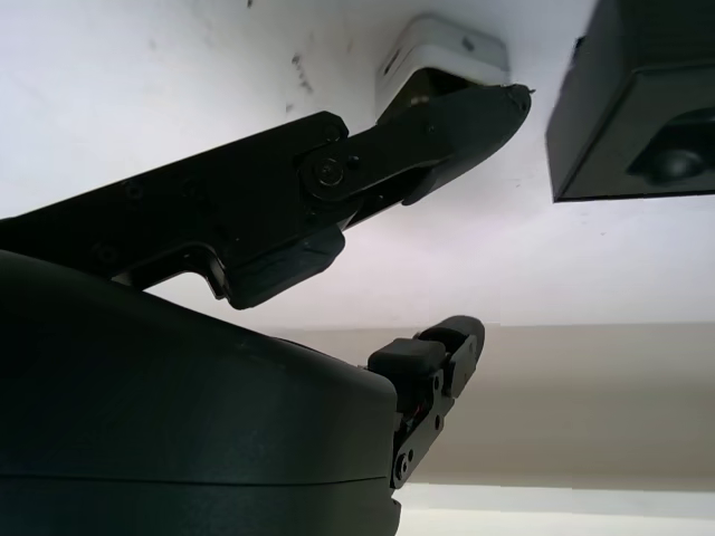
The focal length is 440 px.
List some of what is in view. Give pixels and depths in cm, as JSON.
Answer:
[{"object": "box", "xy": [638, 106], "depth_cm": 13.1}]

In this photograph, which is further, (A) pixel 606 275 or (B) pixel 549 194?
(A) pixel 606 275

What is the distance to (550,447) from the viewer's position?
0.843 m

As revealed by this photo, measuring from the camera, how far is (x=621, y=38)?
12.4 centimetres

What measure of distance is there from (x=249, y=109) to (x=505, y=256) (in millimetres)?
254

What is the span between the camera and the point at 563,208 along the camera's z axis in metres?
0.284

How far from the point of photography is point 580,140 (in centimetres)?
15.8

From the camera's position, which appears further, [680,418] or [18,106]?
[680,418]

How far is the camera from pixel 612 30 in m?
0.129

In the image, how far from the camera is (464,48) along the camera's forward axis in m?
0.157

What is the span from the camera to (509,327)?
73.7 centimetres

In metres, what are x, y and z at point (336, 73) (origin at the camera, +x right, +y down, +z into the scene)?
(-0.012, -0.080, 0.179)

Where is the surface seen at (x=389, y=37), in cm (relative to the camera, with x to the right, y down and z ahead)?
(0.8, -8.5, 16.0)

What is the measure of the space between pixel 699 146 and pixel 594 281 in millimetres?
318

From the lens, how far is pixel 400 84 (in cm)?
16.3

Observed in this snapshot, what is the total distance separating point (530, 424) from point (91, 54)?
89.8 cm

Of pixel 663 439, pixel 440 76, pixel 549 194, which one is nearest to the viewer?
pixel 440 76

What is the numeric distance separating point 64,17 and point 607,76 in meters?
0.189
